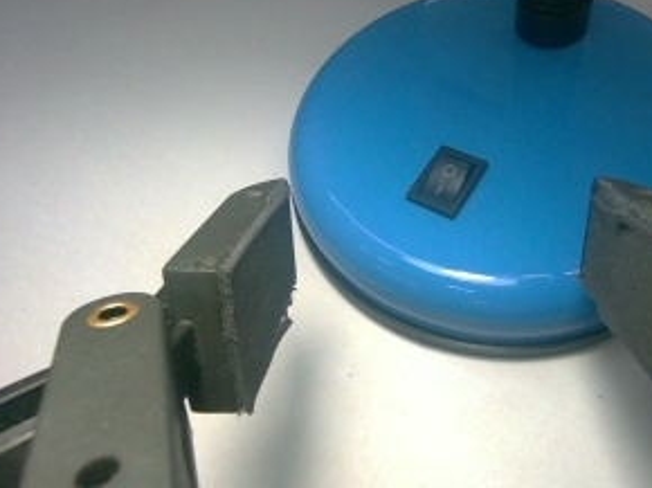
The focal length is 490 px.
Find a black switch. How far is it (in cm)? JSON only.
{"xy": [446, 183], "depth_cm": 13.6}
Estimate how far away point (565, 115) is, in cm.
14.5
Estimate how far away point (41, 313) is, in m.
0.157
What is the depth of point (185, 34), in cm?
23.0
